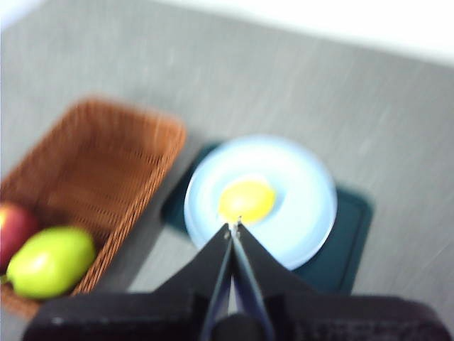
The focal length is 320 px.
If this photo were rotated 90 degrees clockwise, would the lemon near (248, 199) be below or above the yellow-green fruit near (55, 257)? -> Below.
If I want a cropped picture showing the yellow-green fruit near (55, 257) without the lemon, should I cut from the left or right side? -> Right.
